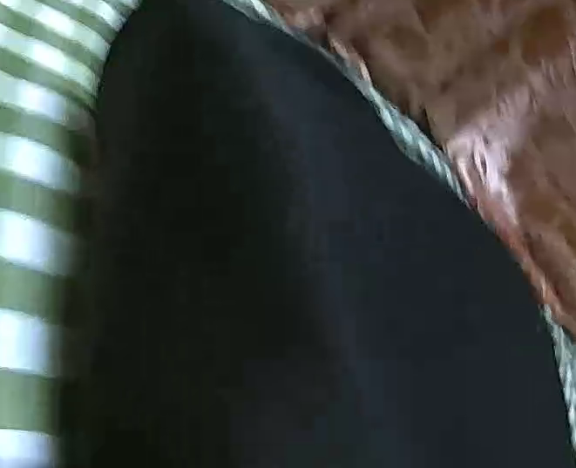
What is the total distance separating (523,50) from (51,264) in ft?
1.54

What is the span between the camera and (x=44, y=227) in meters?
0.13

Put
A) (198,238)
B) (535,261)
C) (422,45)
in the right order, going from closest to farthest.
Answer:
(198,238), (422,45), (535,261)

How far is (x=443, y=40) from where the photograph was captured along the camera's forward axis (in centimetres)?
47.2

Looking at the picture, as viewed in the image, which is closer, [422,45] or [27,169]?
[27,169]

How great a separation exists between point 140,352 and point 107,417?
14 mm

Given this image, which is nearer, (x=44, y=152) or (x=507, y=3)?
(x=44, y=152)

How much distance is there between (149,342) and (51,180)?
0.07m

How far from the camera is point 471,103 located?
1.708 ft

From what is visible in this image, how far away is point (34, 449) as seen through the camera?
0.10 m

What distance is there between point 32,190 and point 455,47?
44.1 cm

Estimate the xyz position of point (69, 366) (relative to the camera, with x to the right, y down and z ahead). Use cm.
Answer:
(-5.1, 2.9, 11.5)

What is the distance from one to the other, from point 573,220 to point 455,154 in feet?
0.56

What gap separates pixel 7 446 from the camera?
0.09m

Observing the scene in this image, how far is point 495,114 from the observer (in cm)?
52.5

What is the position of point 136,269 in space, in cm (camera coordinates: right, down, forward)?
(-3.0, 0.7, 10.5)

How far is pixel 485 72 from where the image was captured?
1.617ft

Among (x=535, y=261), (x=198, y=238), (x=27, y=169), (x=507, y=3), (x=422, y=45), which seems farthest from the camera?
(x=535, y=261)

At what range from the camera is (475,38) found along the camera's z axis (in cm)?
46.2

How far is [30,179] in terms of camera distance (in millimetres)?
140

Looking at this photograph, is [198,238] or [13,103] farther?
[13,103]

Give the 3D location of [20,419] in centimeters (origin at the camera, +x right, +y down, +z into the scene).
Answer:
(-5.7, 3.6, 9.8)

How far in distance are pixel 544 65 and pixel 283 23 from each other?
0.812ft
